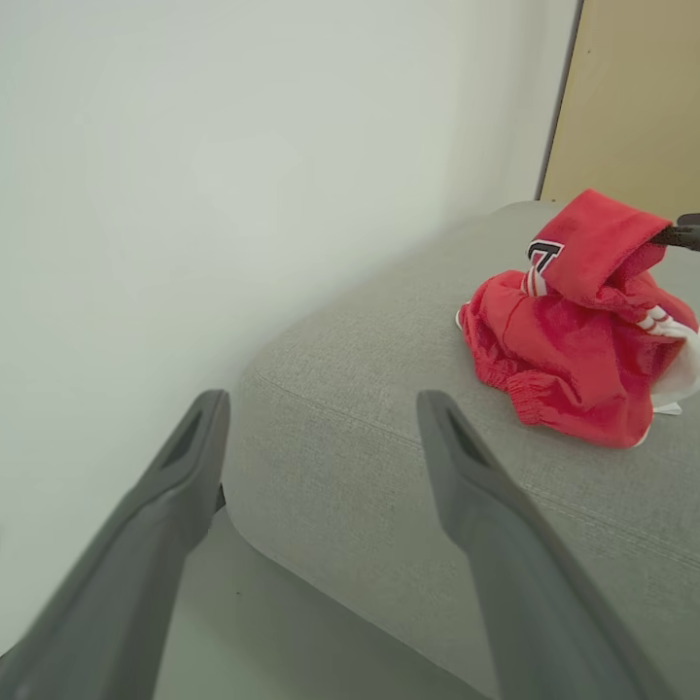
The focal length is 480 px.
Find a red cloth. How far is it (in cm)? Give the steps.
Location: (568, 353)
Edges: (528, 423), (633, 209)
Apparent span = sqrt((633 - 528)^2 + (423 - 209)^2) = 238 px
Physical span: about 16.3 cm
Depth = focal length * physical span / apparent span = 480 * 16.3 / 238 = 32.9 cm
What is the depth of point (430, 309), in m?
0.525
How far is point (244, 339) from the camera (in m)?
0.646
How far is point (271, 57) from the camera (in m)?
0.517
